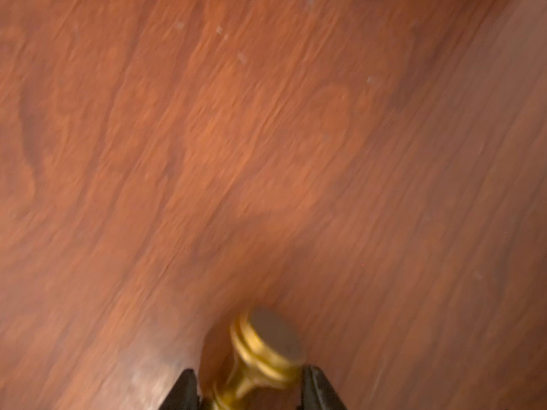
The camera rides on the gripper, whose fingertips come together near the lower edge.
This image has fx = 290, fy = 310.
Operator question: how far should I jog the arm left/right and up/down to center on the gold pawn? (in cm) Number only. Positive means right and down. (0.3, -1.6)
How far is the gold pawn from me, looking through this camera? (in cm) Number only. 8.7
